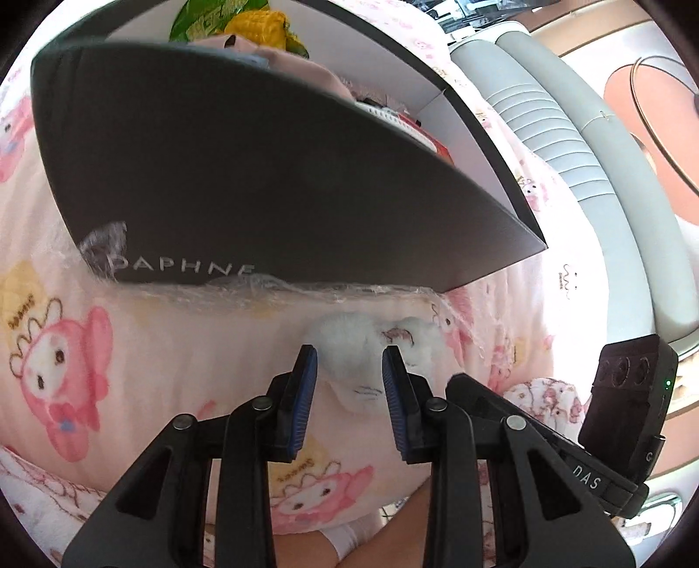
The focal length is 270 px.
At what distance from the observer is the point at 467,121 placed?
10.19 inches

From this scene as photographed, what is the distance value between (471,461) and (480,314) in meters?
0.270

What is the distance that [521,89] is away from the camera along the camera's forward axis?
67.4 cm

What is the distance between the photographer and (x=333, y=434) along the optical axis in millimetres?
154

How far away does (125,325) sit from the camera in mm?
98

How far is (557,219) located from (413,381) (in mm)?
493

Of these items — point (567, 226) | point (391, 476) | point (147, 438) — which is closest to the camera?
point (147, 438)

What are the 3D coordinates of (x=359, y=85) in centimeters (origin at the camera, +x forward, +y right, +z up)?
(22.0, 1.1, 20.7)

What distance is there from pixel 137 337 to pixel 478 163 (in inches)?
13.38

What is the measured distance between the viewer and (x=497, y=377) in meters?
0.285

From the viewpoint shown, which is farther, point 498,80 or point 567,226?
point 498,80

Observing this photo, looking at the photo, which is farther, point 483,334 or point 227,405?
point 483,334

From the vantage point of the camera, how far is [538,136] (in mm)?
635

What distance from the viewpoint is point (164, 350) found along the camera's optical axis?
110 mm

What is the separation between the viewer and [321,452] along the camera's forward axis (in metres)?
0.146

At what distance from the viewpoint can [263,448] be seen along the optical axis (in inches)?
2.46

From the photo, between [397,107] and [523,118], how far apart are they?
0.823m

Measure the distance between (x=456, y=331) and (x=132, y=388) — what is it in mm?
279

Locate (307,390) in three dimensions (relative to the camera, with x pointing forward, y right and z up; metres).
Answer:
(0.095, -0.015, -0.039)

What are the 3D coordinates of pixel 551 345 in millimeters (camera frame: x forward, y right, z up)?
(315, 310, -91)

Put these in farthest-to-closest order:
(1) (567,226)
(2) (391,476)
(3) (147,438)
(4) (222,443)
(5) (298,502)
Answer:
(1) (567,226) → (2) (391,476) → (5) (298,502) → (3) (147,438) → (4) (222,443)

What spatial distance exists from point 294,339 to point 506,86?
1216 millimetres
